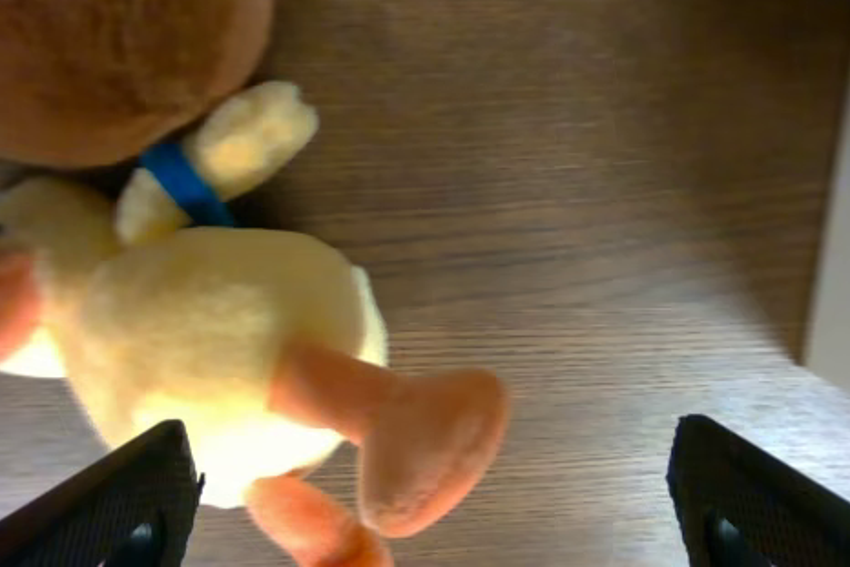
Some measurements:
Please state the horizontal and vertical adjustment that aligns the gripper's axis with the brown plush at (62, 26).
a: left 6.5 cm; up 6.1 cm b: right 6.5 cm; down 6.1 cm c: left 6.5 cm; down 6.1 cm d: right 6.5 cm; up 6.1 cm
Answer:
a
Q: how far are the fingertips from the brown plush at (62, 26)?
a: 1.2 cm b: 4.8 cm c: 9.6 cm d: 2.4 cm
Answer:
c
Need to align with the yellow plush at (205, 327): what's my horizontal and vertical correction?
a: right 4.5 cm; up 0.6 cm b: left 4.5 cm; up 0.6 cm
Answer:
b
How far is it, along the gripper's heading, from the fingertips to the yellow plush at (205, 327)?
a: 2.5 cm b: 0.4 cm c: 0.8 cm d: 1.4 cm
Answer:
a
